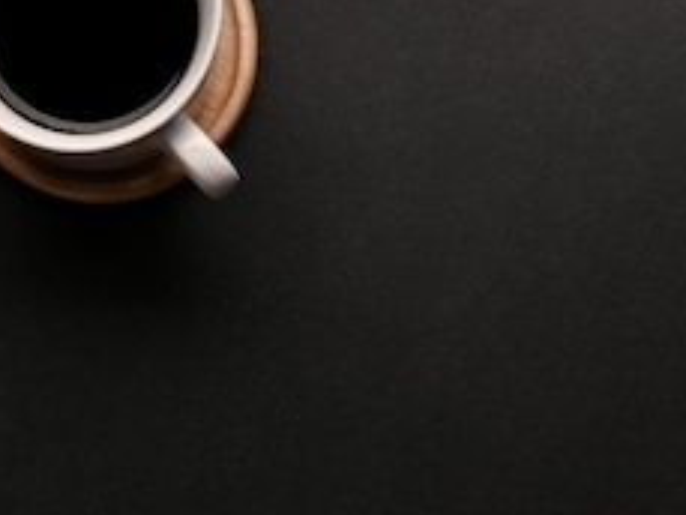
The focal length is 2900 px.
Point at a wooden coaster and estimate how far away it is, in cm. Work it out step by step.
Position in the image: (157, 169)
Endpoints: (25, 181), (256, 49)
Apparent span = √((256 - 25)² + (181 - 49)²) = 266 px
True span ≈ 8.0 cm
Depth = focal length · true span / apparent span = 2900 · 8.0 / 266 = 87.2 cm
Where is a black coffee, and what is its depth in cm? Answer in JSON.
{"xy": [85, 25], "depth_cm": 84.7}
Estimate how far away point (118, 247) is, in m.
0.882
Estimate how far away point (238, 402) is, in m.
0.877
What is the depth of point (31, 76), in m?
0.845
